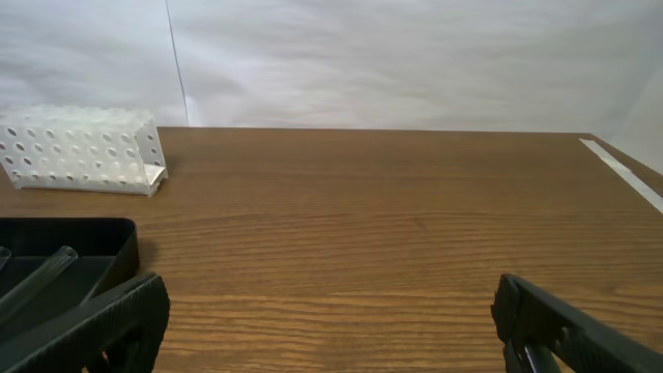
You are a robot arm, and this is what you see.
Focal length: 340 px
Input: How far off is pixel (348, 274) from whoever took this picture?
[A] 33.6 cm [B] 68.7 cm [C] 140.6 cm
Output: [A] 33.6 cm
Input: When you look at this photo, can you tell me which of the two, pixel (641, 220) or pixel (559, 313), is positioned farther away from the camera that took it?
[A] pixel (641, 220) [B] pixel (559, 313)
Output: [A] pixel (641, 220)
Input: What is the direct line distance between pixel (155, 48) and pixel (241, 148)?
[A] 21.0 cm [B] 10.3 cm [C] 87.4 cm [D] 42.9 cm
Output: [A] 21.0 cm
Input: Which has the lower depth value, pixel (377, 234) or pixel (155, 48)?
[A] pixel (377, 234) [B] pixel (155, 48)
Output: [A] pixel (377, 234)
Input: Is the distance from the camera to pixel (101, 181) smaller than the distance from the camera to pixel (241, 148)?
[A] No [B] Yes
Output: [B] Yes
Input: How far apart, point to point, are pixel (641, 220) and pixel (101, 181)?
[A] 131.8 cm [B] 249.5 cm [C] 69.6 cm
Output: [C] 69.6 cm
